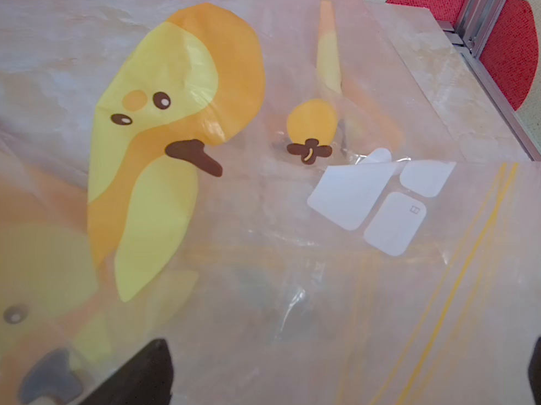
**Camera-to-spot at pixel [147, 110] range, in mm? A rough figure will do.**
168 mm

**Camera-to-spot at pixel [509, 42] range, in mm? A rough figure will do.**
373 mm

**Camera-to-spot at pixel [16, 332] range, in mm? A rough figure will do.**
174 mm

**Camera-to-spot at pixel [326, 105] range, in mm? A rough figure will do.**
198 mm

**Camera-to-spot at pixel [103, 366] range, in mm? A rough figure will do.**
171 mm

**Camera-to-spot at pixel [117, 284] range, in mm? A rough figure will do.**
137 mm

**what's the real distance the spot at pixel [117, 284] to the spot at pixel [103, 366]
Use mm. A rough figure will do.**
50 mm

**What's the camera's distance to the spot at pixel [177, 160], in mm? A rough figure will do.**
156 mm

